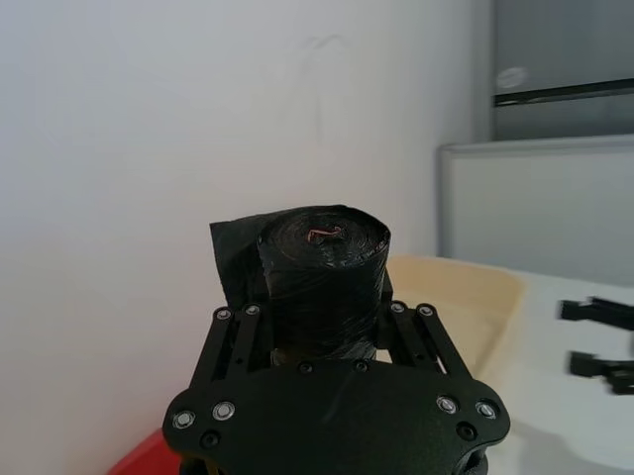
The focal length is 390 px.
Which of these is closer to the viewer: point x=27, y=222 or point x=186, y=132? Answer in JSON.
=> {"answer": "point x=27, y=222"}
Distance from point x=78, y=109 to point x=27, y=222? Measure in cm. Answer in JSON.
=> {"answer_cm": 9.7}
Looking at this photo, what's the depth of point x=70, y=230? Measure in cm. Answer in JSON.
=> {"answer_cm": 31.8}
What distance is point x=246, y=357 from the camera at? Measure in cm. Answer in JSON.
=> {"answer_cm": 13.3}
Looking at this photo, what's the depth of point x=237, y=170? Measure in cm. Answer in JSON.
=> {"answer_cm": 44.0}
How far off is point x=78, y=109 from whoever took this picture? Measure in cm. Answer in JSON.
=> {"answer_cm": 31.0}
Work out how far point x=1, y=195 is from the camera's viewpoint. Measure in cm. Answer in JSON.
=> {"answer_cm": 28.1}
